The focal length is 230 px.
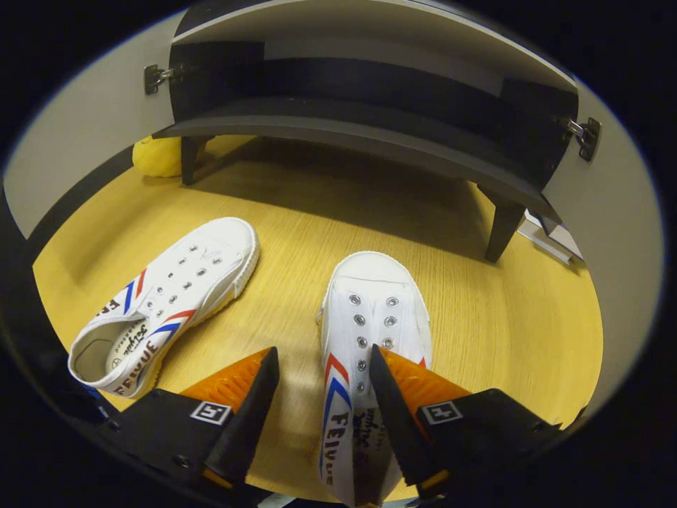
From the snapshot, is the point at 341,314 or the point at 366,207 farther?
the point at 366,207

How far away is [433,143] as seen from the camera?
0.19 meters

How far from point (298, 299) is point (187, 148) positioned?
29.3 centimetres

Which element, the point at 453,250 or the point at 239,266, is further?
the point at 453,250

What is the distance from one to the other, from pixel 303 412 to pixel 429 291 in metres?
0.17

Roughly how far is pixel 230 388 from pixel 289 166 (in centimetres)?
34.7

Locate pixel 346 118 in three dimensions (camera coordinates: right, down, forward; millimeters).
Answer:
(12, -175, 210)

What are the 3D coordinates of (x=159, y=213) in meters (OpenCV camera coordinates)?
(-0.258, -0.070, 0.243)

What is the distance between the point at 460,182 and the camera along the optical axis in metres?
0.38

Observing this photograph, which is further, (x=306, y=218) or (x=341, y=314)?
(x=306, y=218)

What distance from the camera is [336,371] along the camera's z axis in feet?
0.40

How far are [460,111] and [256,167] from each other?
389mm

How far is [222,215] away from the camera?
24.9cm

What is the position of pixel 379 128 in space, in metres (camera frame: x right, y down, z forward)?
(0.044, -0.149, 0.197)

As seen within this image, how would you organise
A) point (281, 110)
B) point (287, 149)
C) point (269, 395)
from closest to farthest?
point (269, 395)
point (281, 110)
point (287, 149)

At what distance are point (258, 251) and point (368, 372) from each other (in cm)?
15.3

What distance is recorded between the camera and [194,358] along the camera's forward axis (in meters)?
0.14

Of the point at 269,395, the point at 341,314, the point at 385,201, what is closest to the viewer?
the point at 269,395

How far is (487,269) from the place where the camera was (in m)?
0.24

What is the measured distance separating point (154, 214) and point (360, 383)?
1.152 ft

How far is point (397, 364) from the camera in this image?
0.11 m

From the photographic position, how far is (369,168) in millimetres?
350

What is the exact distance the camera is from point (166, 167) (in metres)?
0.27
